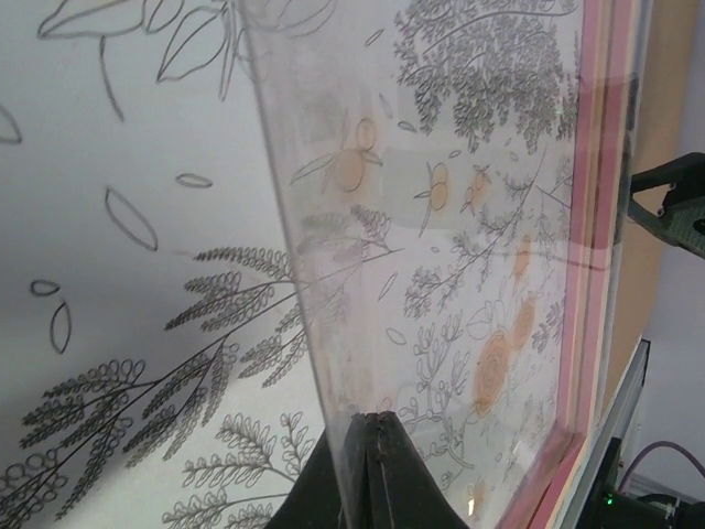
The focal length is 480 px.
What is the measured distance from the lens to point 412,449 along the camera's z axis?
0.239 ft

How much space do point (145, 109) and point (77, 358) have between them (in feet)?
0.136

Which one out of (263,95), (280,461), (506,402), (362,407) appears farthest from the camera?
(506,402)

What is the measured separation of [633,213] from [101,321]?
0.345m

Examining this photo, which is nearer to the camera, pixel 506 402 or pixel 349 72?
pixel 349 72

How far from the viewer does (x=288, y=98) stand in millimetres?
100

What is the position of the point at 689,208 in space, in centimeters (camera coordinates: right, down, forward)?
(20.1, -3.3, 28.0)

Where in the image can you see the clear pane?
(436, 220)

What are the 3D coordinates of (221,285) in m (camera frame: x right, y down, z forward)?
(-0.026, 0.004, 0.095)

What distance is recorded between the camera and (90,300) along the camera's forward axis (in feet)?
0.249

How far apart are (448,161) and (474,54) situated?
3.8 cm

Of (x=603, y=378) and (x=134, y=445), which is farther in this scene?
(x=603, y=378)

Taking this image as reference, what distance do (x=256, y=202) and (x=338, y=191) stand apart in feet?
0.084

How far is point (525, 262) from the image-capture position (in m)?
0.233

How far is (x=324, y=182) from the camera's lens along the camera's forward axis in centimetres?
11.3

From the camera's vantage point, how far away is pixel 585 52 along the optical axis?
0.811ft

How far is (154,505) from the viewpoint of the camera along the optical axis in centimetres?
9.1

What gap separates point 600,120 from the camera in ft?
0.852
